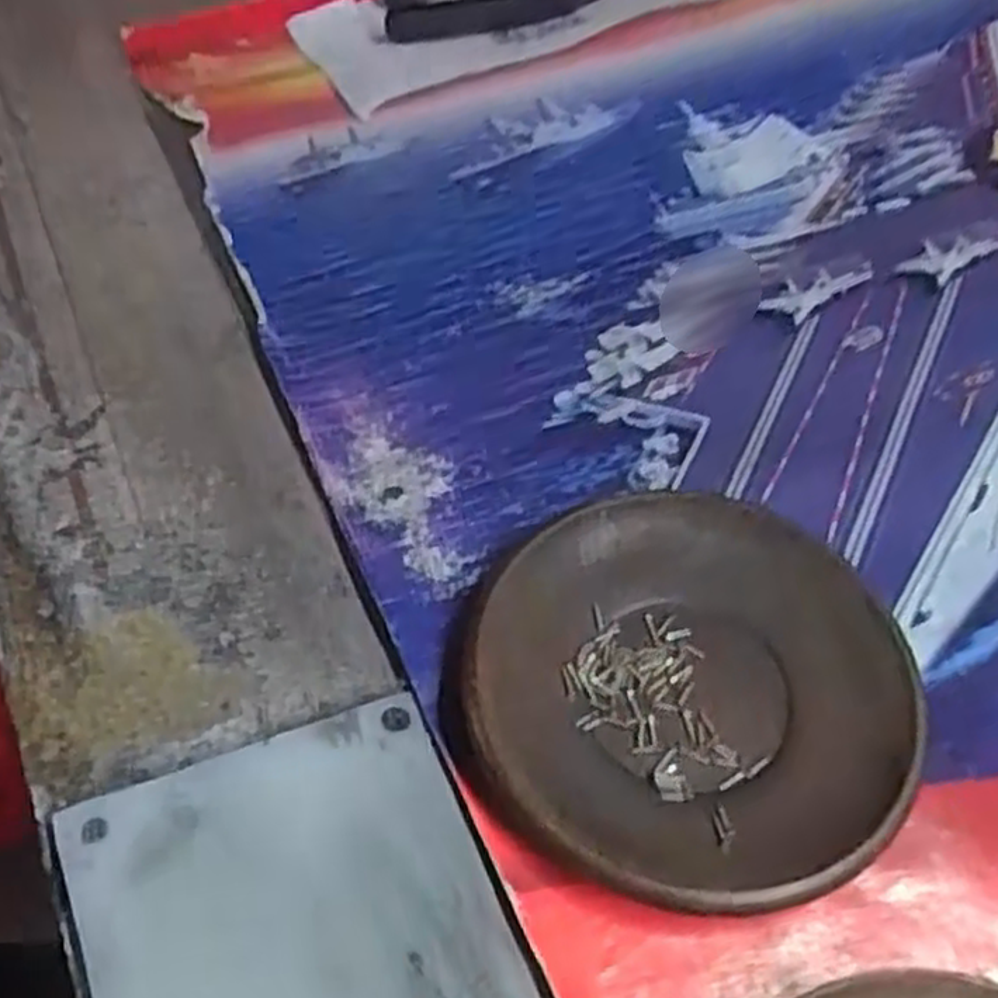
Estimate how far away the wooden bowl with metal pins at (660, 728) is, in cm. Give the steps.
Opposite edges: (454, 695), (925, 698)
Actual size: about 12.3 cm
Apparent size = sqrt((925 - 454)^2 + (698 - 695)^2) = 471 px
Focal length: about 1000 px
Distance from the camera = focal length * actual size / apparent size = 1000 * 12.3 / 471 = 26.1 cm
